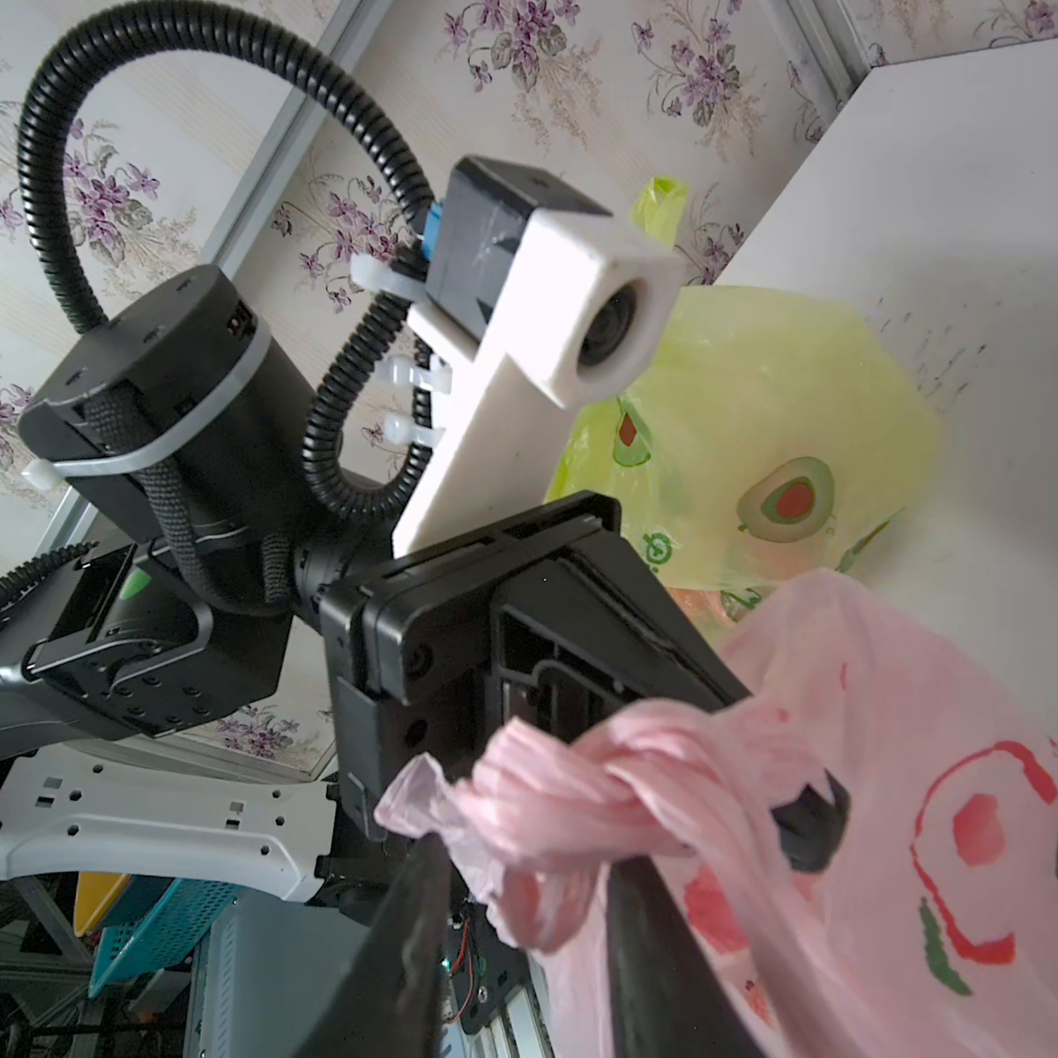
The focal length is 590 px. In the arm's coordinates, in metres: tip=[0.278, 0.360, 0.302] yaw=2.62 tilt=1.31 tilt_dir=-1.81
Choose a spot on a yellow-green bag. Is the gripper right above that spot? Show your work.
Yellow-green bag: at (760, 453)
Going straight down, the gripper lands at: (1022, 1009)
Offset right in the picture: about 0.015 m (measured in the arm's xy plane; from this camera angle, the point appears left of the landing spot)
Offset up in the picture: about 0.202 m
Picture right, in the arm's axes = (cos(yaw), sin(yaw)) = (cos(2.62), sin(2.62)) = (-0.867, 0.498)
Picture up, in the arm's axes = (-sin(yaw), cos(yaw)) = (-0.498, -0.867)
Move = offset right * picture right + offset up * picture up = 0.015 * (-0.867, 0.498) + 0.202 * (-0.498, -0.867) = (-0.114, -0.168) m
Target = tip + move = (0.278, 0.360) + (-0.114, -0.168) = (0.164, 0.192) m
Length of the move = sqrt((-0.114)^2 + (-0.168)^2) = 0.203 m
Lined up (within 0.02 m)? 0.203 >= 0.02, so no
